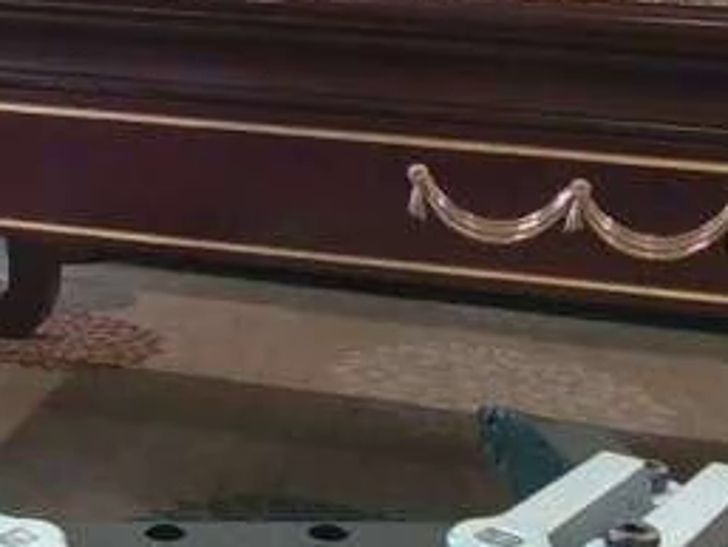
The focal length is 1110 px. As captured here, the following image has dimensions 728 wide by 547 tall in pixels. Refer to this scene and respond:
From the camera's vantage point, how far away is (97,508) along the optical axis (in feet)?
3.57

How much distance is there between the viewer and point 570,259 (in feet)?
2.74

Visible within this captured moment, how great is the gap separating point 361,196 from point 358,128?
0.05m

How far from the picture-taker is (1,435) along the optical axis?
4.088 feet

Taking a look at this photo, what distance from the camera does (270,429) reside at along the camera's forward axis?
1.37 metres

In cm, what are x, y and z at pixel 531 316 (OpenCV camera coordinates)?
(28.5, 7.1, 205.8)

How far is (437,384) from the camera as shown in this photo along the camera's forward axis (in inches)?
64.08

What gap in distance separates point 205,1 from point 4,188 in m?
0.22

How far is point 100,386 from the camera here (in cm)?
143.8

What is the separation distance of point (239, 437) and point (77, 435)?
7.51 inches

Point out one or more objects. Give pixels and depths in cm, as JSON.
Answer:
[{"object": "table", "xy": [406, 92], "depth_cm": 80.5}]

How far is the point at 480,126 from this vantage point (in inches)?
31.92

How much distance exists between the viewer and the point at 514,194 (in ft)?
2.70

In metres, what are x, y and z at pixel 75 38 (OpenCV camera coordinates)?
(-0.215, -0.175, 0.798)
